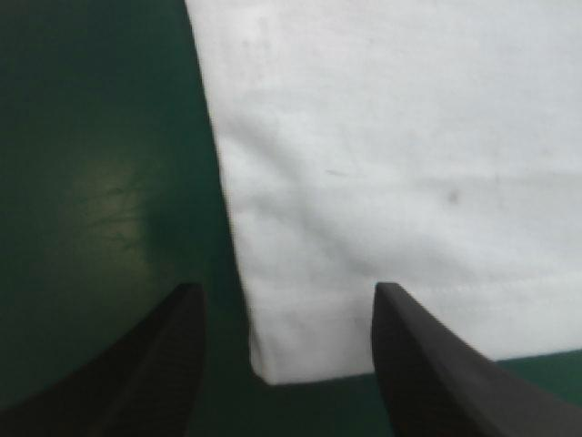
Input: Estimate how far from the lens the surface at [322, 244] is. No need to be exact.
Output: 13 centimetres
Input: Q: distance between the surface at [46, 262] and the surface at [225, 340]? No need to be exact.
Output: 6 centimetres
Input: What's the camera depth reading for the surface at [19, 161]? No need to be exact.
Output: 13 centimetres
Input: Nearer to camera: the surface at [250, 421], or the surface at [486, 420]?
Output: The surface at [486, 420]
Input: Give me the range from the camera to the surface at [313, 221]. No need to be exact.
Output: 13 centimetres
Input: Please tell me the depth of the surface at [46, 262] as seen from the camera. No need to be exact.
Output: 13 centimetres
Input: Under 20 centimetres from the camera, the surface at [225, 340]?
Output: Yes
